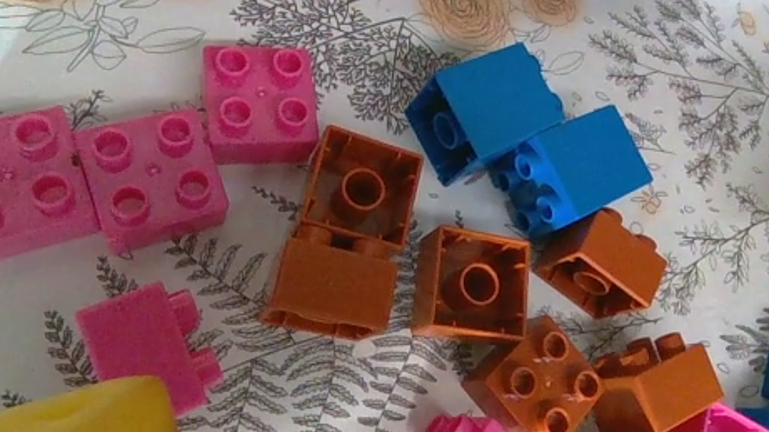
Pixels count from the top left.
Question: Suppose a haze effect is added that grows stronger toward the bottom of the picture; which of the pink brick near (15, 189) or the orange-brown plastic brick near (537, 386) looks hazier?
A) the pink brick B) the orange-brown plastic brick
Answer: B) the orange-brown plastic brick

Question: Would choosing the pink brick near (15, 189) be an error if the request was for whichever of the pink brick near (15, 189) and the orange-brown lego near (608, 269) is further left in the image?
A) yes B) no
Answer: B) no

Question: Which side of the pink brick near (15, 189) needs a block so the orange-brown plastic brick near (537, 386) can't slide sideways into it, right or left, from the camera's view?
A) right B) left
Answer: A) right

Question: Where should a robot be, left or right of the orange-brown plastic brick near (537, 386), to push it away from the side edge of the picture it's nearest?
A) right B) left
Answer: A) right

